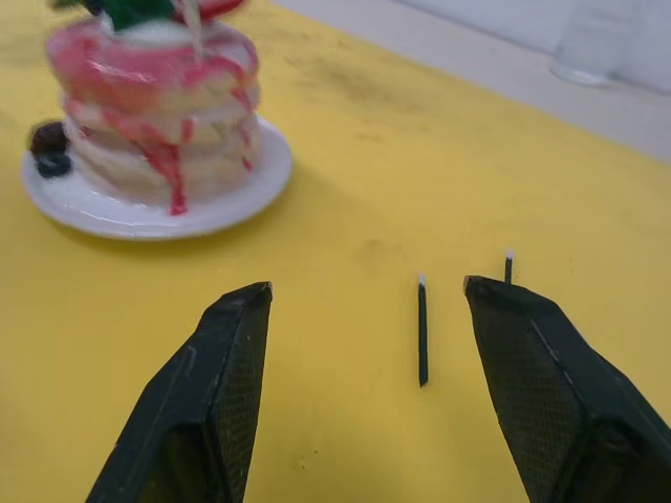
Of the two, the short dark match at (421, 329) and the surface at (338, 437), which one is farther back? short dark match at (421, 329)
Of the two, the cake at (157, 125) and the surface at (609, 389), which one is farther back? cake at (157, 125)
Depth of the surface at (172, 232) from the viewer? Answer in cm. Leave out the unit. 17.1
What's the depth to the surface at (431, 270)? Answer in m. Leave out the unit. 0.187
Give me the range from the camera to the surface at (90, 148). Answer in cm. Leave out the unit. 17.0
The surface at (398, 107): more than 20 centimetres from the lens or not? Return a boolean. True
